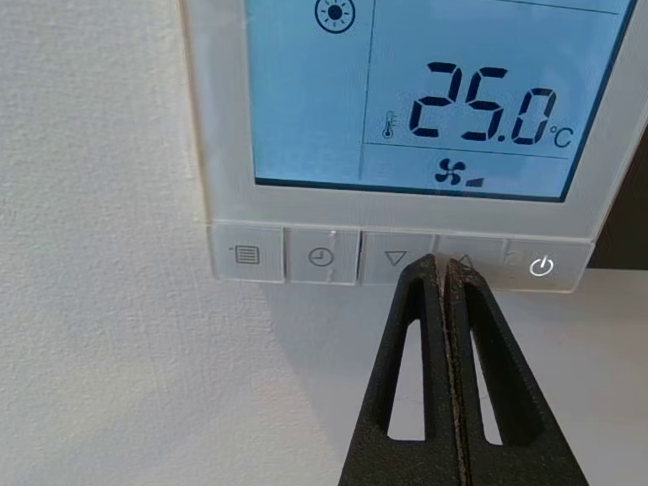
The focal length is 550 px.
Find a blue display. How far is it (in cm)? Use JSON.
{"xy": [427, 82], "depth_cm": 9.4}
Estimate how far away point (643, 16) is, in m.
0.091
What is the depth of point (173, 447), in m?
0.180
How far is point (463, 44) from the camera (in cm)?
9.0
